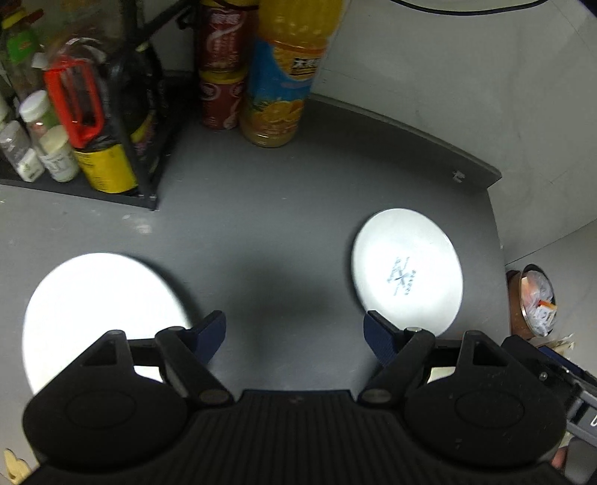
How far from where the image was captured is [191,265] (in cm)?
29.4

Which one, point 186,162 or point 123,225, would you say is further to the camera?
point 186,162

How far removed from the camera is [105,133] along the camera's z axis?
20.0 centimetres

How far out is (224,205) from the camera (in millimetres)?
327

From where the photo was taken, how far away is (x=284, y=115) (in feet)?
1.021

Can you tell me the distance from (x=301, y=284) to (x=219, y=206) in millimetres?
135

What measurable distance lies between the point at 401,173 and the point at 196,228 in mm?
320

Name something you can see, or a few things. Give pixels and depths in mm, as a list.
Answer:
- orange juice bottle (287, 74): 251 mm
- white plate (97, 309): 240 mm
- grey counter (268, 224): 332 mm
- black rack (140, 173): 240 mm

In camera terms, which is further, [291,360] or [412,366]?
[291,360]

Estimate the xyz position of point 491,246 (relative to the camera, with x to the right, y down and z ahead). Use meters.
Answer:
(0.360, -0.012, 0.417)

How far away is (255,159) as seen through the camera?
0.360 m

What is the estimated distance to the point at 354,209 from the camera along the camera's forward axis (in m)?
0.367

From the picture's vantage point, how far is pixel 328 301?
0.315 m

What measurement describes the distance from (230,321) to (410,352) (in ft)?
0.760

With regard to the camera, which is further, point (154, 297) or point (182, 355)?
point (154, 297)

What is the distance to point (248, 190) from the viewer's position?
341 millimetres

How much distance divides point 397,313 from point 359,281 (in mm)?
70

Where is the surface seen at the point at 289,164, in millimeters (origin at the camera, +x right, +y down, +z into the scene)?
(-7, -120, 368)
